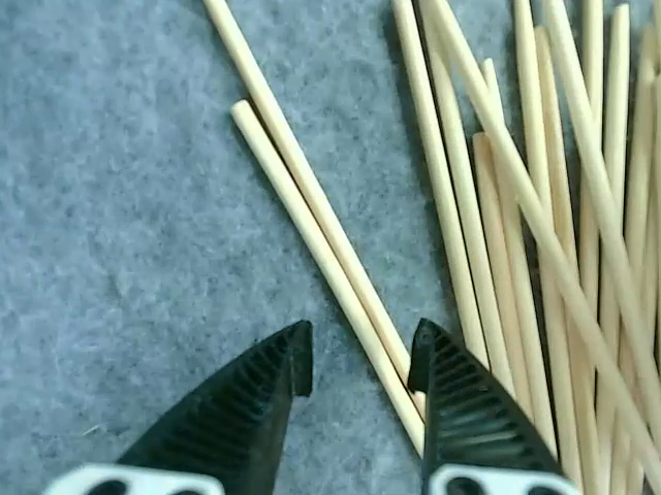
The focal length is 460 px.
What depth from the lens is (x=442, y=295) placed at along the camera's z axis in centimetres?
14.7

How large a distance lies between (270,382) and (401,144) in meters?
0.083

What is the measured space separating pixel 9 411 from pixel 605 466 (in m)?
0.180

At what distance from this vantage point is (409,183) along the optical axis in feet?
0.477

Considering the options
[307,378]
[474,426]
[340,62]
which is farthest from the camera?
[340,62]

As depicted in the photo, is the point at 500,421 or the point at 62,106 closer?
the point at 500,421

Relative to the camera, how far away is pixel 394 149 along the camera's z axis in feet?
0.475

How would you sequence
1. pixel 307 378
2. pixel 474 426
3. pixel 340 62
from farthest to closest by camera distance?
pixel 340 62 > pixel 307 378 > pixel 474 426

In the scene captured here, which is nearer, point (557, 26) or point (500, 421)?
point (500, 421)

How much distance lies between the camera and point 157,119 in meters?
0.136

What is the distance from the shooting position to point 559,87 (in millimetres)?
147

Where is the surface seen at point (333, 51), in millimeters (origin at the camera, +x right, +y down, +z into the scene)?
(-3, -60, 142)

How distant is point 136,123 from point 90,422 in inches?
3.43

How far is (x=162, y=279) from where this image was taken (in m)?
0.136

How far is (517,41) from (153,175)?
0.119m

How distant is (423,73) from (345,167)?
0.121ft

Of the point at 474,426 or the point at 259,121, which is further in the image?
the point at 259,121

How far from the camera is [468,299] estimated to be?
143 mm

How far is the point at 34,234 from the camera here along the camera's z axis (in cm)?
13.2

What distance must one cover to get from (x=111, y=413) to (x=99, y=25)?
0.112 meters

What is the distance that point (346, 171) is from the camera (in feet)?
0.469

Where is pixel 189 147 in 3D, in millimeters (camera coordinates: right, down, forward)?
(-45, -29, 137)

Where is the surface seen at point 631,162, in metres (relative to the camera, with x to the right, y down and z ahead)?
(0.093, -0.027, 0.150)
